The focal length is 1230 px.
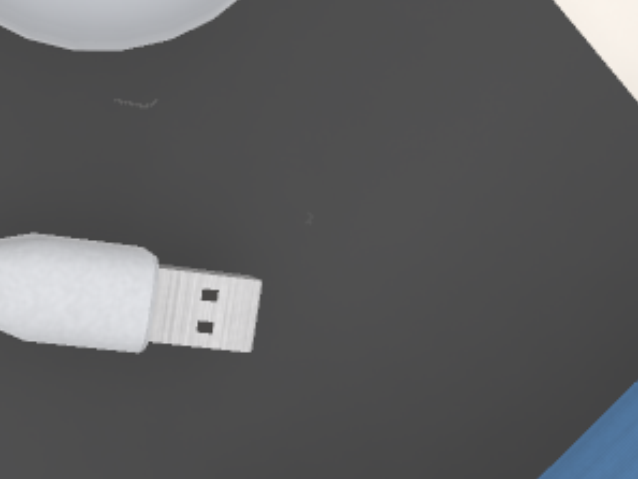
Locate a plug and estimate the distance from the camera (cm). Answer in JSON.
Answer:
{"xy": [106, 297], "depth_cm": 12.6}

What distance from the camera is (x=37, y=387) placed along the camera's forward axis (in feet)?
0.45

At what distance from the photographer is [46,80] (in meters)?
0.13

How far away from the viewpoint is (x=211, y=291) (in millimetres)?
132

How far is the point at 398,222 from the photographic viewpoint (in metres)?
0.15

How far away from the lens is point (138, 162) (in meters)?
0.14

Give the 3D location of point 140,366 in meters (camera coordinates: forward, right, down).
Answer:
(0.141, -0.021, 0.015)

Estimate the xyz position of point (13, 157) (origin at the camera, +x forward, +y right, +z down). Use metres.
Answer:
(0.134, -0.034, -0.009)

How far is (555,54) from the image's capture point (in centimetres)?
15.3

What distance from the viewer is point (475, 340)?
0.15 m

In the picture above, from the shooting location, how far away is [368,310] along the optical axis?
5.87 inches
